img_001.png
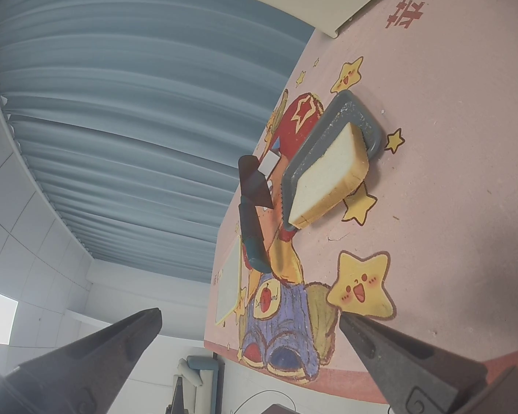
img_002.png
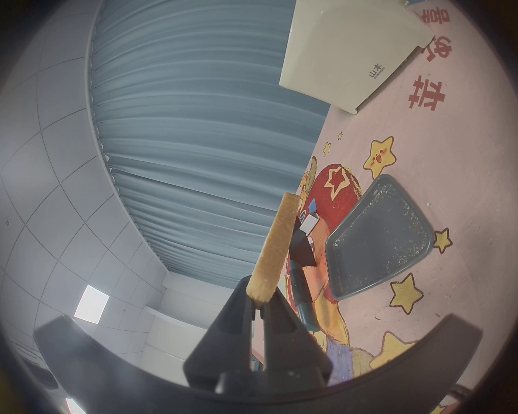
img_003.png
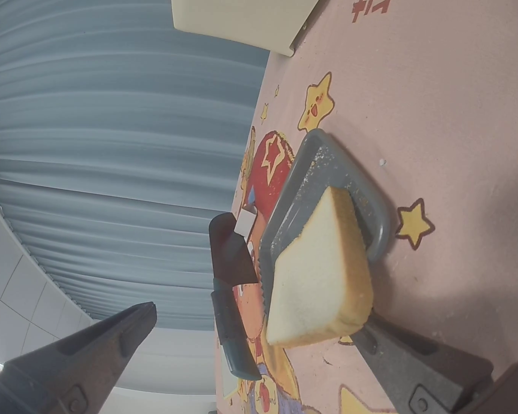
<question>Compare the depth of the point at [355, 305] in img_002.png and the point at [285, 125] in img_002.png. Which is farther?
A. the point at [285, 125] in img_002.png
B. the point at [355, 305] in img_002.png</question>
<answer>A</answer>
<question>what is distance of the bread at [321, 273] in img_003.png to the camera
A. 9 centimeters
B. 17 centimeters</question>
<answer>A</answer>
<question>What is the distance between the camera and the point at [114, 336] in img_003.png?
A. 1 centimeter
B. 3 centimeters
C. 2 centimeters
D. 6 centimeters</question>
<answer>D</answer>
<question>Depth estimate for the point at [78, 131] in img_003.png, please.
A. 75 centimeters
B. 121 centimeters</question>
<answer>A</answer>
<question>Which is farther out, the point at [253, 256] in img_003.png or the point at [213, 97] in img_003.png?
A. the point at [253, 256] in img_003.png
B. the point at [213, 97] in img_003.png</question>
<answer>B</answer>
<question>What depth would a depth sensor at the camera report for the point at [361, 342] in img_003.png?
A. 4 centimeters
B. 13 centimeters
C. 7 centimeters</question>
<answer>C</answer>
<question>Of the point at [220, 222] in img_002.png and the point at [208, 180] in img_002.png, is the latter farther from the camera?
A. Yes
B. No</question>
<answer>B</answer>
